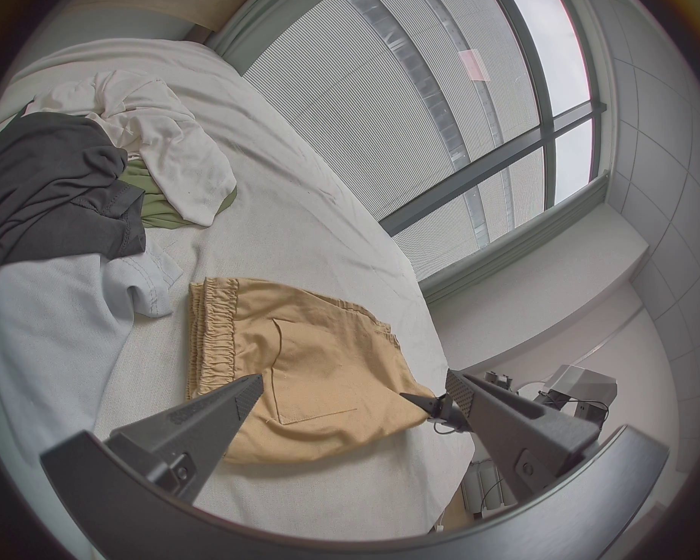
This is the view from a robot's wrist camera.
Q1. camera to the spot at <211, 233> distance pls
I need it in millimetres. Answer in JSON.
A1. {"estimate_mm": 222}

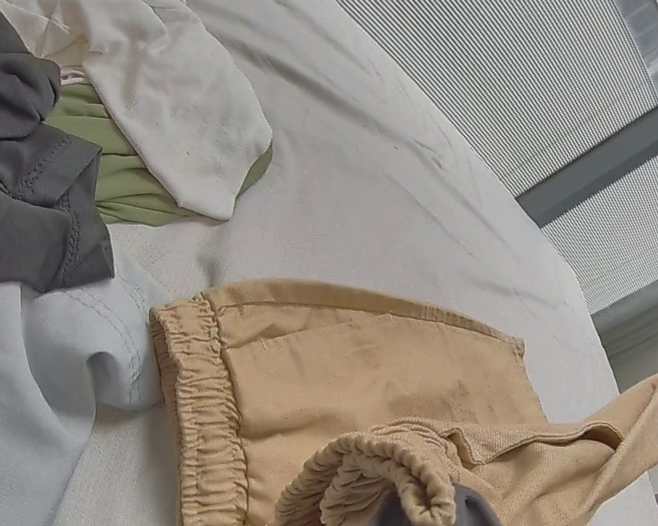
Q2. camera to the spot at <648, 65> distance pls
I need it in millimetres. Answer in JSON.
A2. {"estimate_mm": 917}

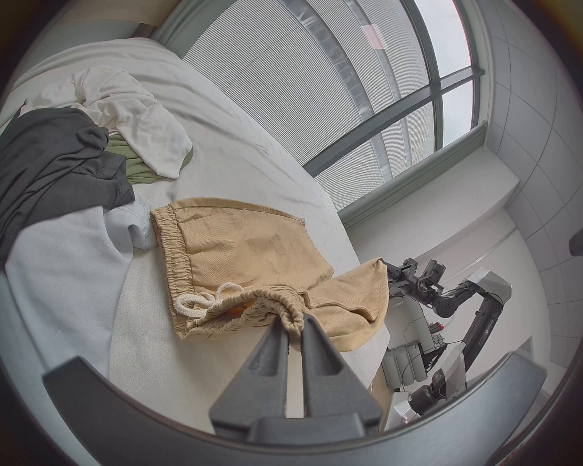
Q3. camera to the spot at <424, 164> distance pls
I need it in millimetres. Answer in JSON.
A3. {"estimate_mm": 1393}

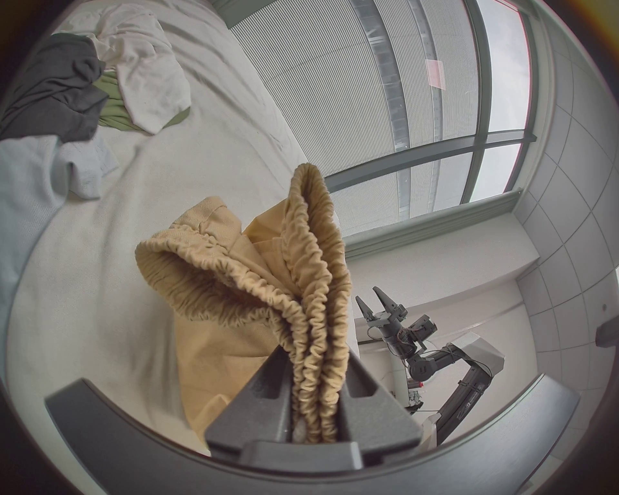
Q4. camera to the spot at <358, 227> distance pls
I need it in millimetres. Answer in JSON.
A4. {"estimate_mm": 1820}

